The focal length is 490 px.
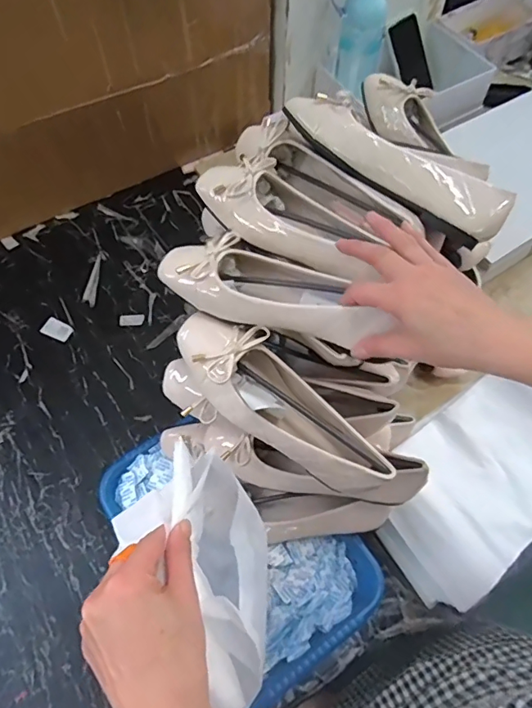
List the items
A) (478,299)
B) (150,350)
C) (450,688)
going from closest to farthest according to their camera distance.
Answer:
(478,299)
(450,688)
(150,350)

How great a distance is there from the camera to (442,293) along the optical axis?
379mm

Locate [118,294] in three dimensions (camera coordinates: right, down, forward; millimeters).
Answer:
(-264, -106, 874)

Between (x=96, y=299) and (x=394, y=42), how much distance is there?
81.0cm

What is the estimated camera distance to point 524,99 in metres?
1.029

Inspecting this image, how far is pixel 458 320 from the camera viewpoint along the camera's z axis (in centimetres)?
36.8

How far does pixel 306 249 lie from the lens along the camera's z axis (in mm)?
482

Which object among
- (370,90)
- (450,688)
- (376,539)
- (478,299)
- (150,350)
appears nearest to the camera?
(478,299)

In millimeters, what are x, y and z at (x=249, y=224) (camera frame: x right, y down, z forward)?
(-17, -132, 497)

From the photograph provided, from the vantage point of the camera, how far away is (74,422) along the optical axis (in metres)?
0.760

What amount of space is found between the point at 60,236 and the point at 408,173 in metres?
0.697

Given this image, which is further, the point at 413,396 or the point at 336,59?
the point at 336,59

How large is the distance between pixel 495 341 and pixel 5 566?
67.5cm

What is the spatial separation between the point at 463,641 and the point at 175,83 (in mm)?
971

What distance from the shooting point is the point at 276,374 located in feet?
1.674

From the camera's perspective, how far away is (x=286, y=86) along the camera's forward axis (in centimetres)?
97.1

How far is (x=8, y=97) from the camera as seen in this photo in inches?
29.43

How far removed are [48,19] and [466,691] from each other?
0.950 m

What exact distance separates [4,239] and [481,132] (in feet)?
3.432

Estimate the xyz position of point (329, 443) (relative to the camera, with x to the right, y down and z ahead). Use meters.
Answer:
(0.066, 0.093, 0.505)

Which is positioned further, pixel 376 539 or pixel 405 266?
pixel 376 539

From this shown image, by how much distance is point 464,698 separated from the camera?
0.434 meters
